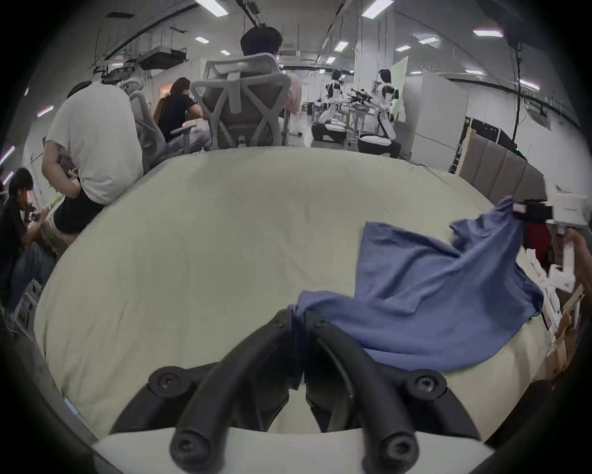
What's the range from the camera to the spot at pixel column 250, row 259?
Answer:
28.4 cm
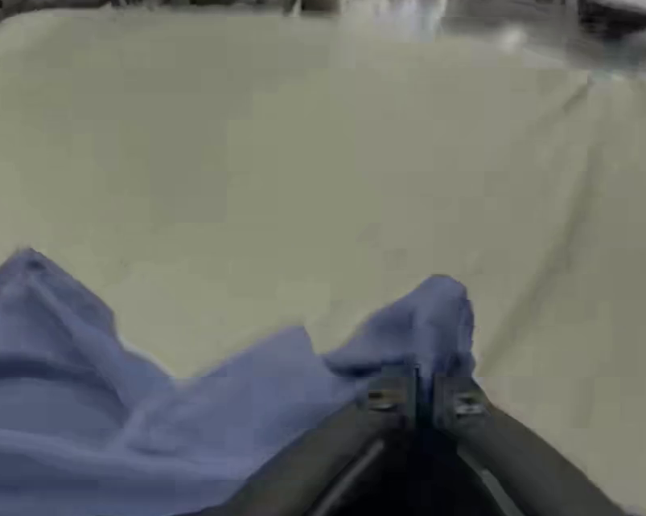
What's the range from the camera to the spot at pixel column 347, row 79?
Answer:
60.4 cm
